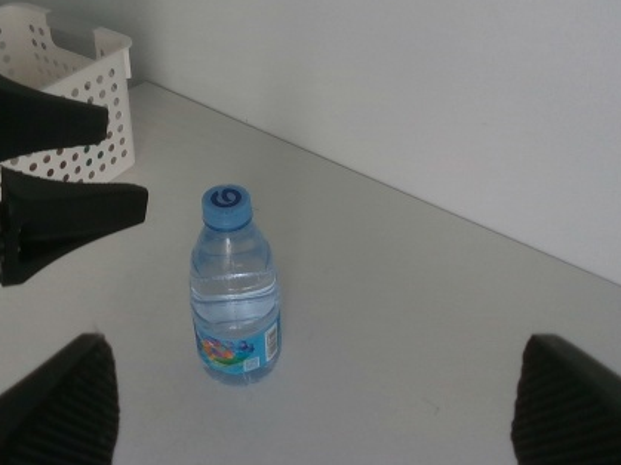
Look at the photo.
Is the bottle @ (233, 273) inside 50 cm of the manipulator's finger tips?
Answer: yes
